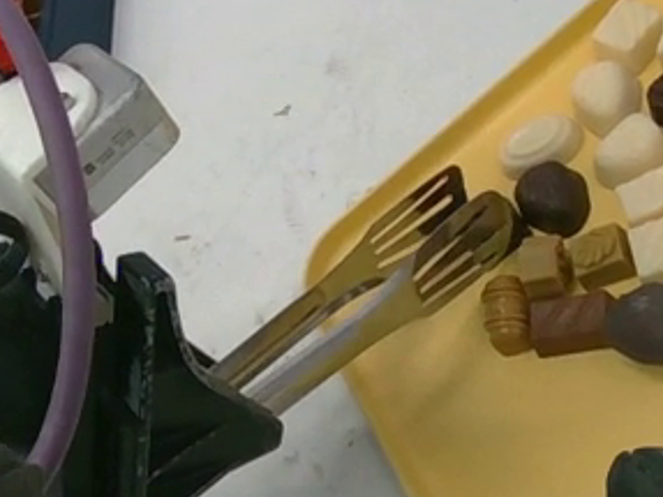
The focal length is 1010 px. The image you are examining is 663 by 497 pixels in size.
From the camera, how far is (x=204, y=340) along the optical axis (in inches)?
21.04

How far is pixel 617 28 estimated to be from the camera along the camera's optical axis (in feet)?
1.48

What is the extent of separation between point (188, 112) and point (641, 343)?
34.7cm

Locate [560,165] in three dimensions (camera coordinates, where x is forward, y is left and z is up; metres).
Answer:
(0.439, -0.099, 0.035)

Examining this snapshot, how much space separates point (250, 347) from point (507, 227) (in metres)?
0.12

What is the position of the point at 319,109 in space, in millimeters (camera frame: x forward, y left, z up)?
(562, 6, 75)

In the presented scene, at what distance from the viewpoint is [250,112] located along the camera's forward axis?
23.43 inches

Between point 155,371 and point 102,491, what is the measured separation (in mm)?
45

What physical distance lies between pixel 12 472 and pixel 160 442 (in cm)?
20.8

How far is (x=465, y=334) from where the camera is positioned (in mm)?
443

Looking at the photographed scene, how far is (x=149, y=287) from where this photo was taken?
0.31 meters

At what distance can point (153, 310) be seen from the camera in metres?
0.31

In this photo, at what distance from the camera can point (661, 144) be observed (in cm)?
41.5

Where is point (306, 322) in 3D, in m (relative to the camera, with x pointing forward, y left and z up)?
(0.414, 0.010, -0.031)

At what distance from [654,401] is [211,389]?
0.17 m

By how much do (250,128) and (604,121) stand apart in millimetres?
223

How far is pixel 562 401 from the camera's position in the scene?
1.319ft

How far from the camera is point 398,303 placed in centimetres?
41.7
